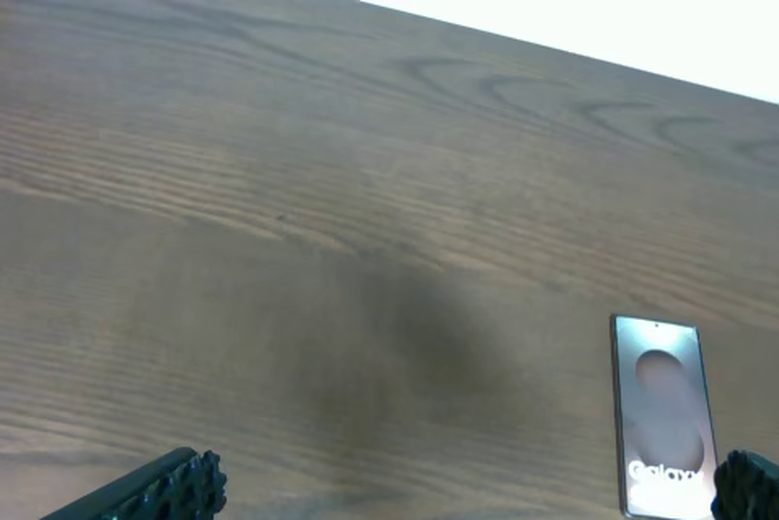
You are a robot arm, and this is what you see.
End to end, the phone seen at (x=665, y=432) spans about 158 millimetres.
